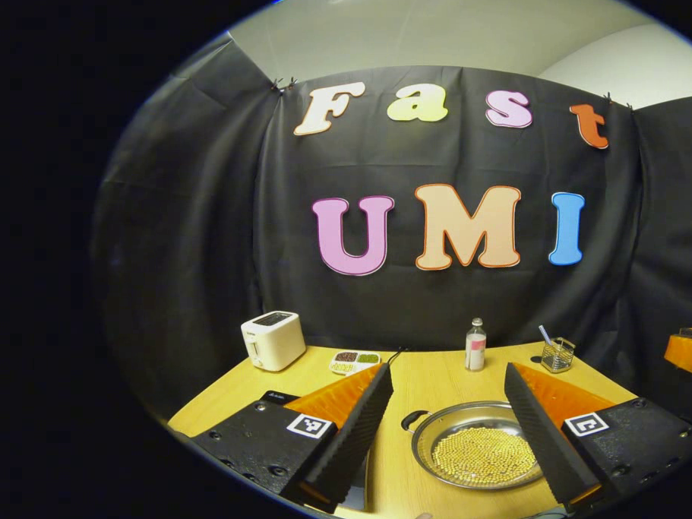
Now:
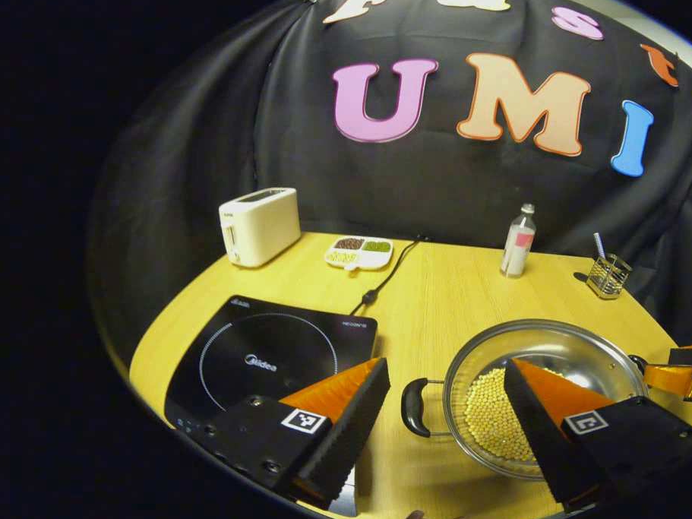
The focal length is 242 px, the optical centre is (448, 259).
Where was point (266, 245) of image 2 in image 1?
[282, 357]
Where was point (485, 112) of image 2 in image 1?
[435, 246]
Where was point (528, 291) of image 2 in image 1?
[488, 379]
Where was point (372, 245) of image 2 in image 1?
[364, 357]
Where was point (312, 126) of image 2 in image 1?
[302, 254]
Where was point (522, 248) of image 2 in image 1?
[478, 350]
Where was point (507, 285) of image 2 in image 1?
[471, 377]
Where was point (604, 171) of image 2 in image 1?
[543, 269]
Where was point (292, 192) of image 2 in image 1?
[296, 317]
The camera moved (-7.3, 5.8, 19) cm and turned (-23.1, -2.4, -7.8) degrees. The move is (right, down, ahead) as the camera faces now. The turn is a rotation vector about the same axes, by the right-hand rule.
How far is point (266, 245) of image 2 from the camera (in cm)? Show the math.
Match in image 1: (282, 357)
Lens distortion: too large to triangulate
Depth by eye ≈ 45.3 cm
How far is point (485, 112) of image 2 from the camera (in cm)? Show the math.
Match in image 1: (435, 246)
Lens distortion: too large to triangulate
Depth by eye ≈ 49.3 cm
